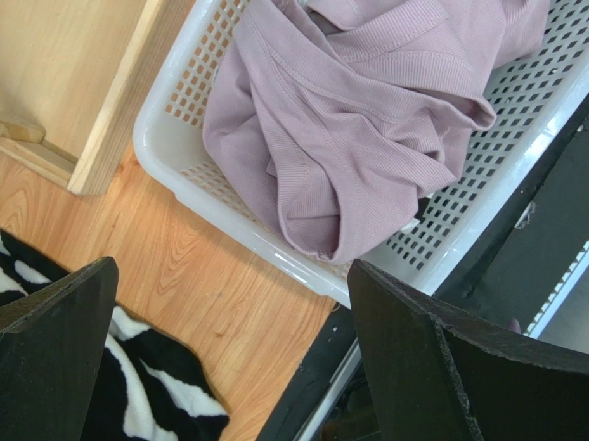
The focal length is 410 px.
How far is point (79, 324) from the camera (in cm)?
11.2
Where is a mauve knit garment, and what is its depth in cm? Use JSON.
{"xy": [348, 109], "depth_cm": 28.7}
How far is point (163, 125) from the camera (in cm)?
34.5
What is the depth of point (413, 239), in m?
0.336
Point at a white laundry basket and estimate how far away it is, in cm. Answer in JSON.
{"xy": [537, 90], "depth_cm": 29.4}
